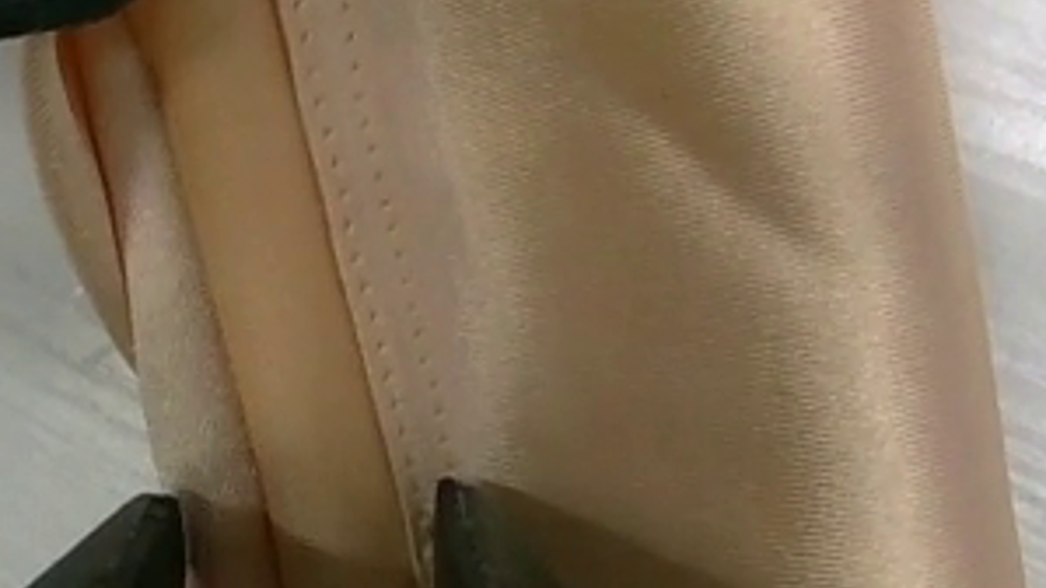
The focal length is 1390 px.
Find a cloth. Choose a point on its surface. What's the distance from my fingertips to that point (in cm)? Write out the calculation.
Where the fingertips would meet: at (304, 525), depth ≈ 14.9 cm
Cloth: at (505, 152), depth ≈ 14.2 cm
Ahead = object depth - fingertip depth = 14.2 - 14.9 = -0.7 cm
Right of the fingertips ≈ 2.1 cm
Down from the fingertips ≈ -3.9 cm
Straight-line distance = √(ahead² + right² + down²) = √((-0.7)² + 2.1² + (-3.9)²) = 4.5 cm
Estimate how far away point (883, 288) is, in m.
0.130
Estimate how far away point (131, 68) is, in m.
0.147
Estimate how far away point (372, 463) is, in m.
0.149
